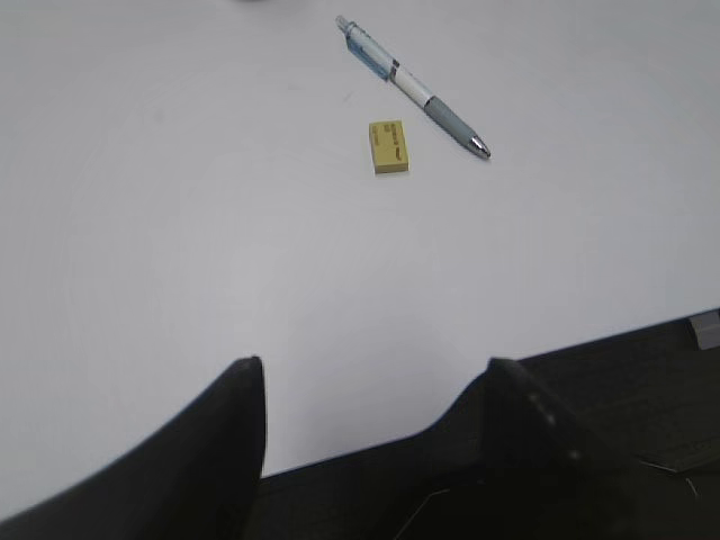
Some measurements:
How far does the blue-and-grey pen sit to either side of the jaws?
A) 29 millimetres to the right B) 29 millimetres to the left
A
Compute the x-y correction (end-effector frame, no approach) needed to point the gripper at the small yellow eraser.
14 millimetres to the right, then 6 millimetres up
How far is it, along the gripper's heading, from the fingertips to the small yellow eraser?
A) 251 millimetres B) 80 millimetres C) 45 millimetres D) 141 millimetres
A
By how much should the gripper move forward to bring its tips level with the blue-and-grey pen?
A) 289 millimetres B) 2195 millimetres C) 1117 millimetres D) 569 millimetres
A
